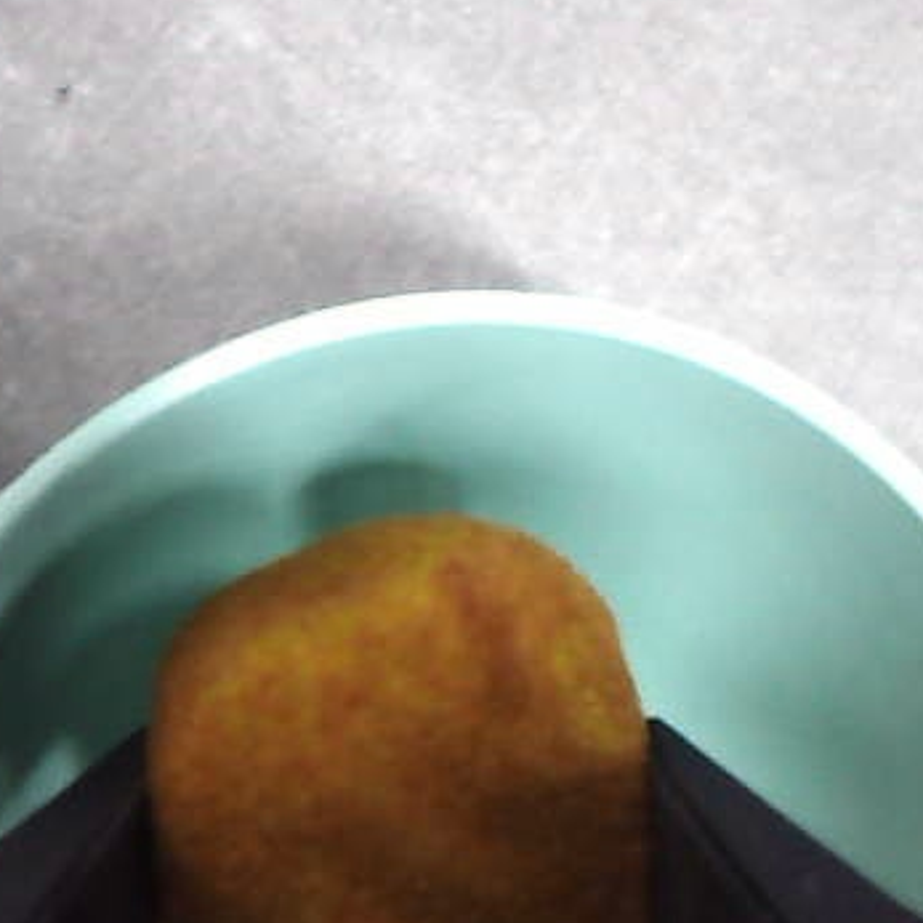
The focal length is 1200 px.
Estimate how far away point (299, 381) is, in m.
0.12
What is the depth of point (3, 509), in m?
0.10
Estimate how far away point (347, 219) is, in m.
0.17
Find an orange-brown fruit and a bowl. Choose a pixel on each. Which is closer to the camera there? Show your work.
Orange-brown fruit: at (400, 727), depth: about 10.4 cm
Bowl: at (820, 621), depth: about 13.8 cm
Depths: 10.4 < 13.8
Closer to the camera: orange-brown fruit
